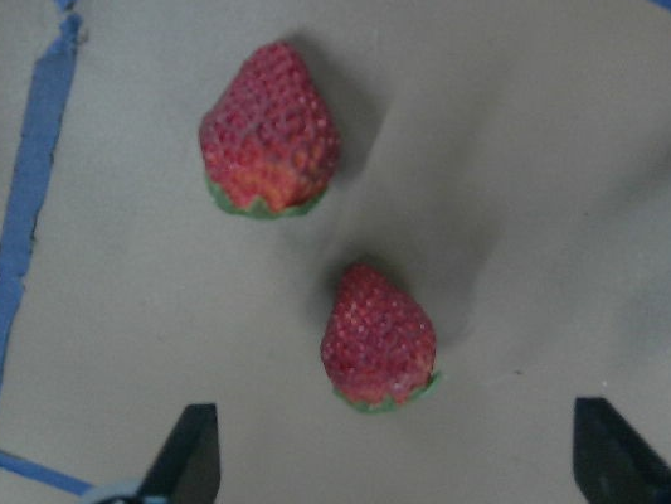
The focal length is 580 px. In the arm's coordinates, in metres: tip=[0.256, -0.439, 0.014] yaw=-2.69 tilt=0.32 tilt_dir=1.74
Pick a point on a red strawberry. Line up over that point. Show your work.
Red strawberry: at (268, 137)
Going straight down, the gripper lands at: (394, 364)
Error right in the image ≈ -0.026 m
Error up in the image ≈ 0.082 m
Image right, in the arm's axes = (cos(yaw), sin(yaw)) = (cos(-2.69), sin(-2.69)) = (-0.900, -0.436)
Image up, in the arm's axes = (-sin(yaw), cos(yaw)) = (0.436, -0.900)
Move = error right × image right + error up × image up = -0.026 × (-0.900, -0.436) + 0.082 × (0.436, -0.900) = (0.059, -0.062) m
New position = tip + move = (0.256, -0.439) + (0.059, -0.062) = (0.315, -0.501) m
Length of the move = √(0.059² + (-0.062)²) = 0.086 m
Lined up before moving (within 0.02 m)? 0.086 ≥ 0.02, so no
